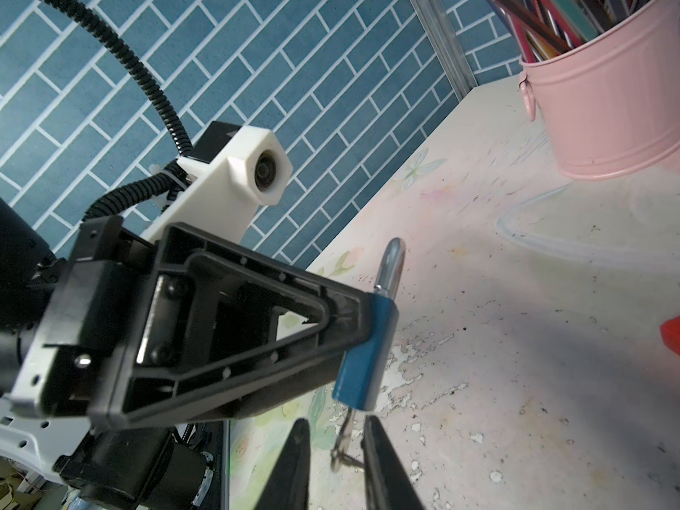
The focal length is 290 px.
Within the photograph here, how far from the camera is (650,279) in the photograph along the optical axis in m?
0.199

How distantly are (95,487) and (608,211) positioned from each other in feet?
1.705

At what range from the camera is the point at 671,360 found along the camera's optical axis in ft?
0.545

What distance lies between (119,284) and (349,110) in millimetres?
590

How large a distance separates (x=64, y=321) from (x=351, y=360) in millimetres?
91

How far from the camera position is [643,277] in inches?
7.95

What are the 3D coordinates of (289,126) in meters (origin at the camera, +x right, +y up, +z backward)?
(-0.099, 0.235, -0.570)

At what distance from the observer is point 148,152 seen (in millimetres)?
502

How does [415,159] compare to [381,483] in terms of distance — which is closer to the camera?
[381,483]

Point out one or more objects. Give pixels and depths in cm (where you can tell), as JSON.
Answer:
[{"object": "small key", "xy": [346, 435]}, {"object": "blue padlock", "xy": [362, 353], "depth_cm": 9.2}]

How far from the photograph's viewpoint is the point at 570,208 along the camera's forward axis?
275mm

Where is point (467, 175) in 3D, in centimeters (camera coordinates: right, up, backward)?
(18.3, 10.5, -42.1)

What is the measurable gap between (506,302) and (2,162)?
0.723 meters

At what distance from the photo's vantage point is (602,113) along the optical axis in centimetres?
23.8

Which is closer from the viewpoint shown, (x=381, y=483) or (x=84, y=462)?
(x=381, y=483)

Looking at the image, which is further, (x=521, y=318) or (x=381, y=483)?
(x=521, y=318)

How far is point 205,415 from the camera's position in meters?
0.119

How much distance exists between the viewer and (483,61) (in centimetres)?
60.4
